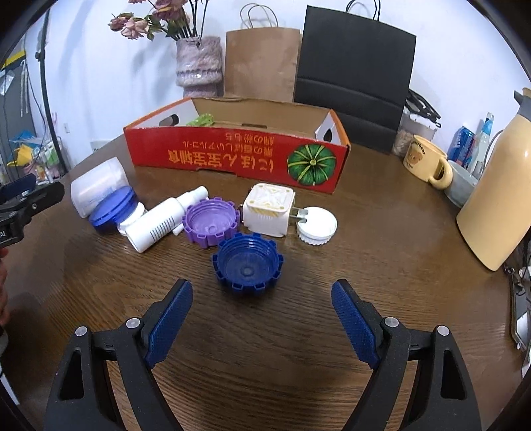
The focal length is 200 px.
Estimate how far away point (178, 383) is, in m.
0.10
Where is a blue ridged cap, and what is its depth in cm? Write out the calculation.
Position in the image: (248, 262)
Endpoints: (212, 263), (282, 263)
Size in the image = 282 − 212 = 70 px
True size ≈ 5.2 cm
Distance from the camera = focal length × true size / size in the image = 200 × 5.2 / 70 = 14.9 cm
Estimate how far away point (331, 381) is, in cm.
10.3
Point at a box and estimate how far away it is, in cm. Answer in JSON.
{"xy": [281, 143], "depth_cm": 21.7}
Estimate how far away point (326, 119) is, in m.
0.36
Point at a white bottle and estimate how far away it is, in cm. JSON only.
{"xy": [165, 217], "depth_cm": 17.2}
